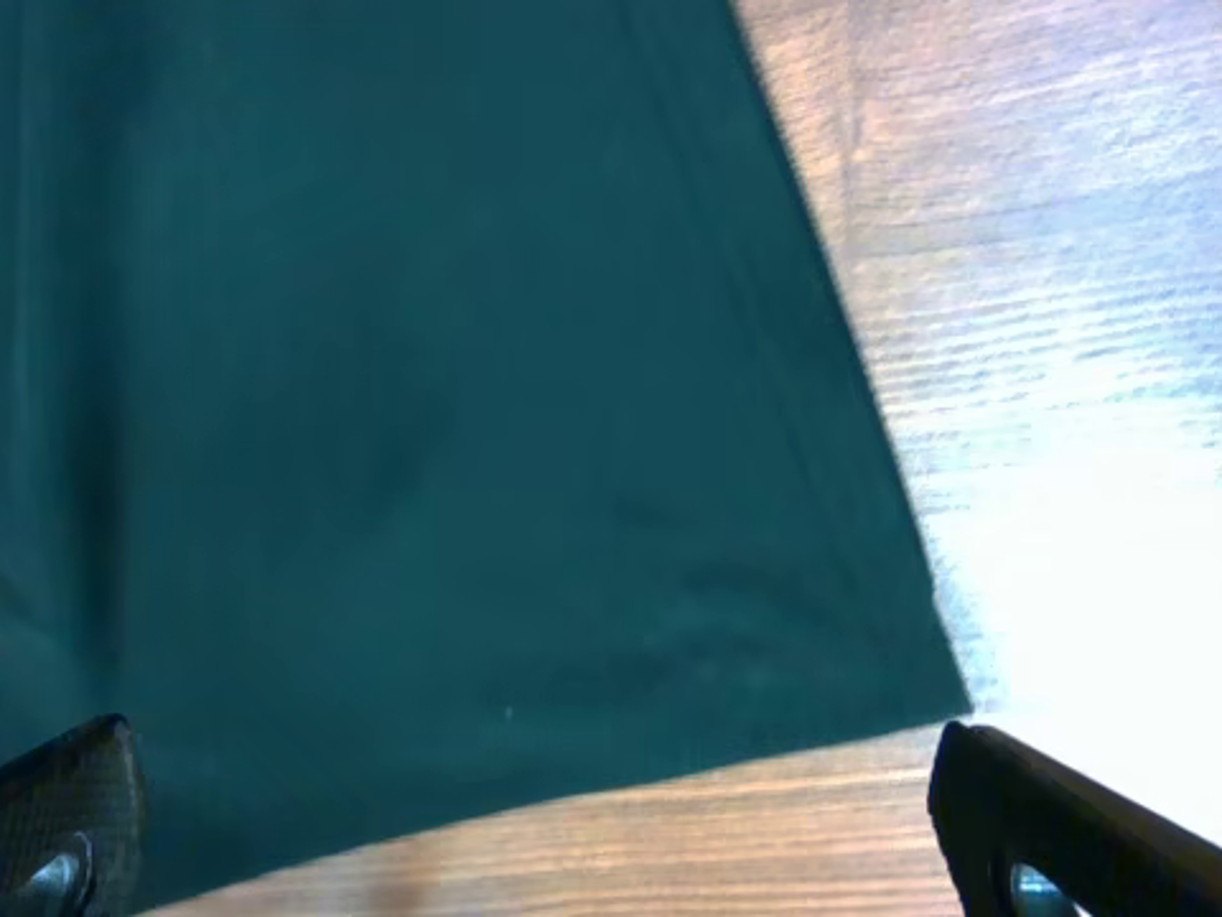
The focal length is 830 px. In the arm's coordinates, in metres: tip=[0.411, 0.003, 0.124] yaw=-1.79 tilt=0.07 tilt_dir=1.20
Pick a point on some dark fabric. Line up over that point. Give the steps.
Dark fabric: at (316, 436)
Where the gripper would land: (591, 380)
Offset right in the picture ~ -0.077 m
Offset up in the picture ~ -0.019 m
Picture right, in the arm's axes = (cos(yaw), sin(yaw)) = (cos(-1.79), sin(-1.79)) = (-0.217, -0.976)
Picture up, in the arm's axes = (-sin(yaw), cos(yaw)) = (0.976, -0.217)
Move = offset right * picture right + offset up * picture up = -0.077 * (-0.217, -0.976) + (-0.019) * (0.976, -0.217) = (-0.002, 0.079) m
New position = tip + move = (0.411, 0.003) + (-0.002, 0.079) = (0.409, 0.082) m
Distance to move = sqrt((-0.002)**2 + 0.079**2) = 0.079 m
Lined up before the move (within 0.02 m)? 0.079 >= 0.02, so no
